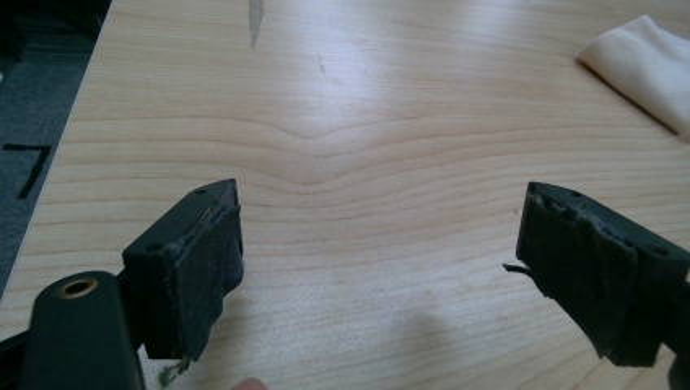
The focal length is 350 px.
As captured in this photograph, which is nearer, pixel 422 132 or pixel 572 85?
pixel 422 132

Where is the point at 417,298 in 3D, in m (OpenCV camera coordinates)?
(0.024, 0.035, 0.118)

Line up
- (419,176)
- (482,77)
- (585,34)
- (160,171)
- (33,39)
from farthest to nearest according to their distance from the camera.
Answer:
1. (33,39)
2. (585,34)
3. (482,77)
4. (419,176)
5. (160,171)

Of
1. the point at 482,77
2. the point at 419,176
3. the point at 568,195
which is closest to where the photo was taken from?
the point at 568,195

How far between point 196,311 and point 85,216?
70 mm

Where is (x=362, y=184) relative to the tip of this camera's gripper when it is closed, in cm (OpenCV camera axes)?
(-0.3, -1.2, 2.9)

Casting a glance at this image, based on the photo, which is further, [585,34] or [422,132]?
[585,34]

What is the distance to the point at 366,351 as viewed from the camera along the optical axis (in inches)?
4.14

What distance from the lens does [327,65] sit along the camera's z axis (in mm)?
185

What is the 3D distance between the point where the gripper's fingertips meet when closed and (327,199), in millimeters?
27

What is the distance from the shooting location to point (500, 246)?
13.8cm

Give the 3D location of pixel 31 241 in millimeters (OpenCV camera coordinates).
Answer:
(-94, 14, 105)

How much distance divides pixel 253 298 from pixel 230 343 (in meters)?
0.014

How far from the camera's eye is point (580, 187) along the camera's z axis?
16.8 centimetres

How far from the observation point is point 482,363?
110mm

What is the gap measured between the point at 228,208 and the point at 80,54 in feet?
3.911

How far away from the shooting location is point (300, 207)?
0.130 metres

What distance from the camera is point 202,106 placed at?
0.494ft

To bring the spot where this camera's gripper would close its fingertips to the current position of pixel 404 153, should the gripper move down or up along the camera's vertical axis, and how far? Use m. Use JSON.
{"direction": "up", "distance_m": 0.026}

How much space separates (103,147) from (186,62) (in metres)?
0.059

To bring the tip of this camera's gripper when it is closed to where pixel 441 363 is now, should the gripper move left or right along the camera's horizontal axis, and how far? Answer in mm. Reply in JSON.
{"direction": "right", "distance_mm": 20}

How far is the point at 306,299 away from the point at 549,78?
21.1cm

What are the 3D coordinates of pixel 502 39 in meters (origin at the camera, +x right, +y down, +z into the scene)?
(0.109, -0.108, 0.244)

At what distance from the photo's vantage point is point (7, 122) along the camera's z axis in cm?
79.6

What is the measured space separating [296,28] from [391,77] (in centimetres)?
6.2

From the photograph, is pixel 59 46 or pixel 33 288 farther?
pixel 59 46

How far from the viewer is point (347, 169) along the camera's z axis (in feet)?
0.477
